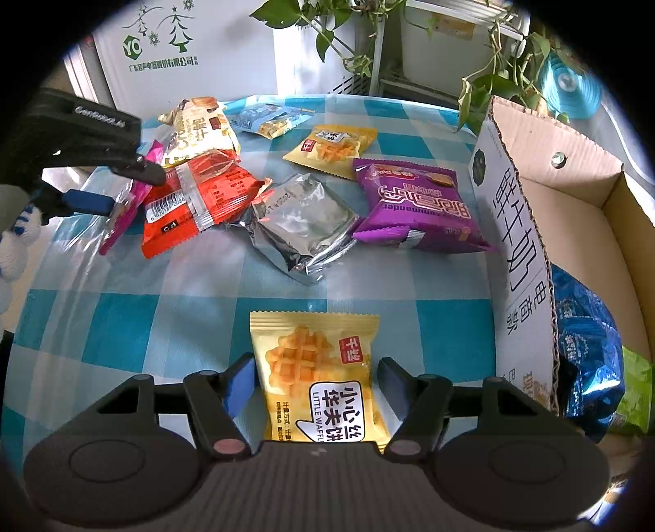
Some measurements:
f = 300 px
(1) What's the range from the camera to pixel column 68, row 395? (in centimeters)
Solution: The camera is 14.2 centimeters from pixel column 68, row 395.
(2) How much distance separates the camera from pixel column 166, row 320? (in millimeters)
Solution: I'd estimate 175 millimeters.
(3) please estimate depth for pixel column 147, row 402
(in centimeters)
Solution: Looks like 6.6 centimeters.
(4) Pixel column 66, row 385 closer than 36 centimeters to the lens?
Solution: yes
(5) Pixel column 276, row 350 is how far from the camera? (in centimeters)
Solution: Somewhere near 12.9 centimeters.
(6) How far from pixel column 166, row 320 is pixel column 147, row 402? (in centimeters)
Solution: That's roughly 12.1 centimeters.
